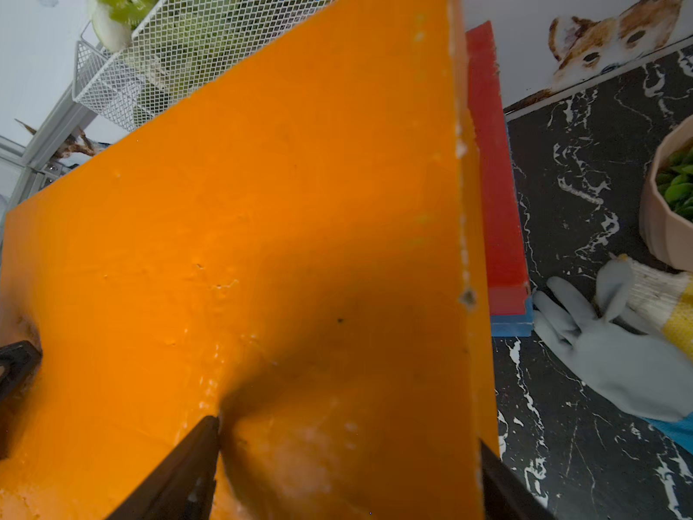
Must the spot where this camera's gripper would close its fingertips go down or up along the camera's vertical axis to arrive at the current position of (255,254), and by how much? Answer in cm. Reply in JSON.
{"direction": "up", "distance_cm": 5.3}

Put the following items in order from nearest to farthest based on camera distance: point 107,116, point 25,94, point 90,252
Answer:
point 90,252 → point 107,116 → point 25,94

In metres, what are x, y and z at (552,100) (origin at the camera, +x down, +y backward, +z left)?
(-0.234, -0.479, -0.325)

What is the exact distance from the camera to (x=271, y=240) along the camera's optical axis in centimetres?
8.1

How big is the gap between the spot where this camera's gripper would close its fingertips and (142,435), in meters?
0.078

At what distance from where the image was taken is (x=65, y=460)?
13.9 cm

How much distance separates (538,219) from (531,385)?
0.216 m

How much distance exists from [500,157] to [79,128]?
27.23 inches

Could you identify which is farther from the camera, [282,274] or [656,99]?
[656,99]

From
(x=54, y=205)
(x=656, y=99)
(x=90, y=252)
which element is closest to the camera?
(x=90, y=252)

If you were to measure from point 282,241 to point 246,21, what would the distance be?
290mm

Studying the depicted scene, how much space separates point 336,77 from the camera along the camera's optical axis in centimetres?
7.4

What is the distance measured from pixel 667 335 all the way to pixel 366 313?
43.8 centimetres

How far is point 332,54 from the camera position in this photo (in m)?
0.075

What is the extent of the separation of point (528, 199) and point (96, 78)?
563 mm

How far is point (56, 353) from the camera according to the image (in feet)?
0.503

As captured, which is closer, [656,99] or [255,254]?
[255,254]

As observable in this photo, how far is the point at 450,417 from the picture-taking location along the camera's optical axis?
5.9 centimetres

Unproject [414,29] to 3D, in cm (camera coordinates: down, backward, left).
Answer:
(-4.7, -6.5, -1.5)

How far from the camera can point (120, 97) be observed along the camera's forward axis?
31.6 centimetres

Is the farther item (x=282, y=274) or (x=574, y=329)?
(x=574, y=329)

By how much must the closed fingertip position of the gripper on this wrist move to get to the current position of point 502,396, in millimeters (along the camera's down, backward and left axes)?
(116, -298, -209)

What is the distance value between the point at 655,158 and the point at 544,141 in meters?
0.198

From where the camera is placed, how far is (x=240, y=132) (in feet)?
0.300

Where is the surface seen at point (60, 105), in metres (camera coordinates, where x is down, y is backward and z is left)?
(-0.232, -0.446, 0.460)

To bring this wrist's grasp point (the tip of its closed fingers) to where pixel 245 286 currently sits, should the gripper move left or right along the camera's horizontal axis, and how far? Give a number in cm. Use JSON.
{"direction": "left", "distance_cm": 2.6}

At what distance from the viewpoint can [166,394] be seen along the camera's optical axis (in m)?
0.103
